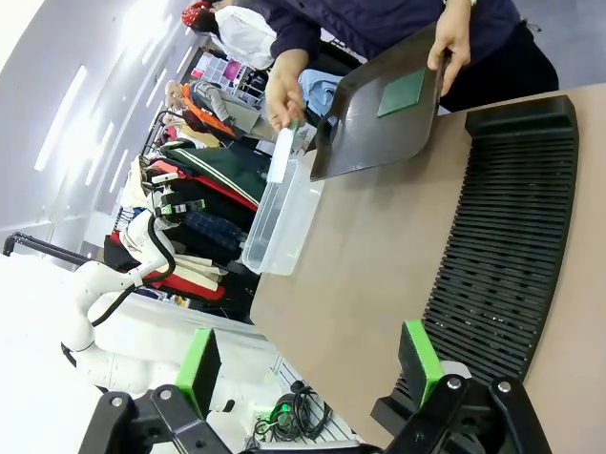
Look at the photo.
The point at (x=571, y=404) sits 0.24 m from the camera.
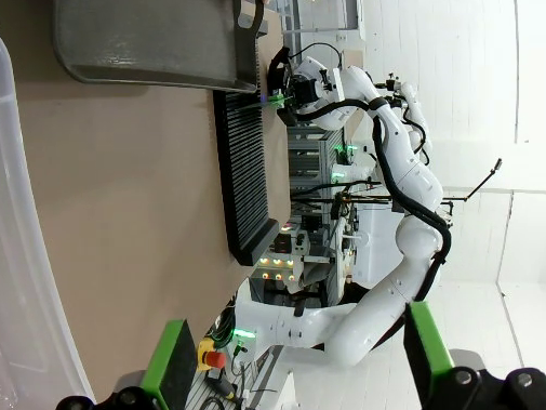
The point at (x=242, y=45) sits 0.59 m from the camera.
